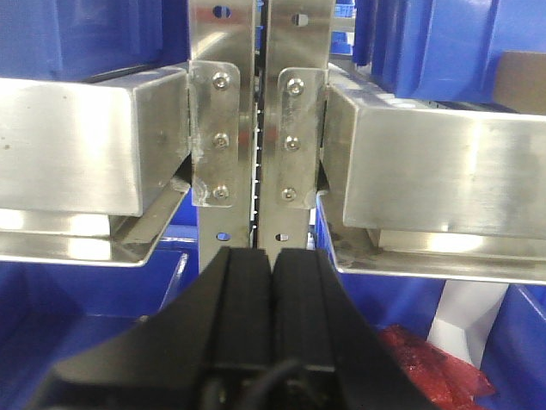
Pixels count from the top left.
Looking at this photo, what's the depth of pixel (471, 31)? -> 0.415 m or so.
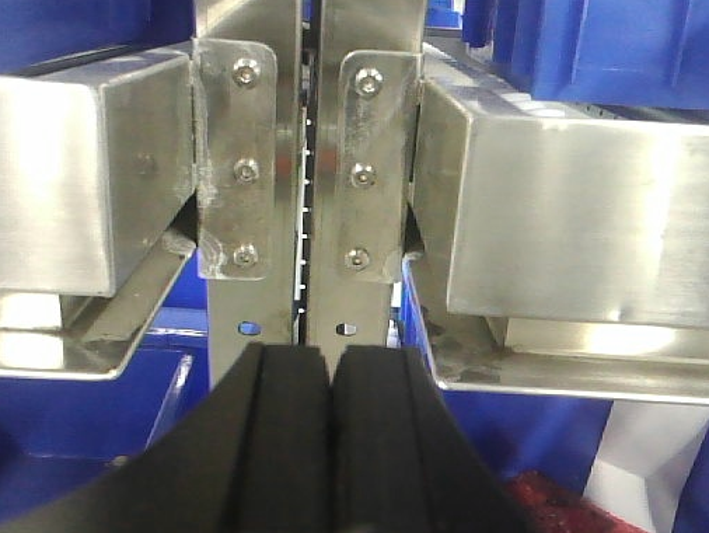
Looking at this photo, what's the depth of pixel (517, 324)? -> 0.223 m or so.
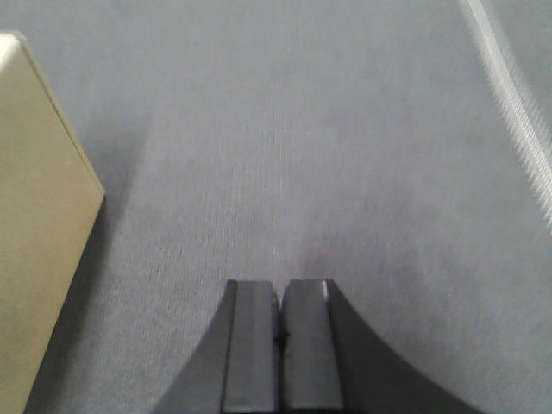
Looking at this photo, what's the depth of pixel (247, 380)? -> 0.073 m or so.
